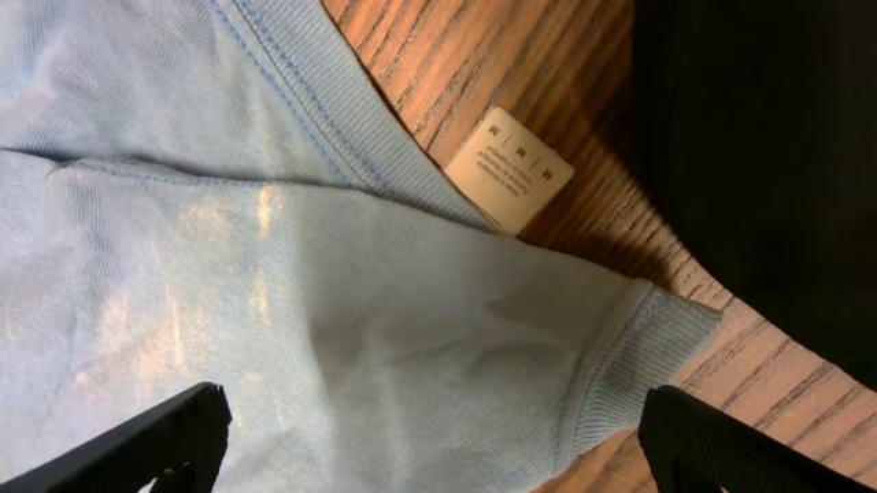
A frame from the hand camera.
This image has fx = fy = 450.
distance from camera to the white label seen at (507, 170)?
11.4 centimeters.
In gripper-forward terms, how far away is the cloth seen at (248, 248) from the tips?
4.8 centimeters.
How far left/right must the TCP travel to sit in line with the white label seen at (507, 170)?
Right 1.9 centimeters.
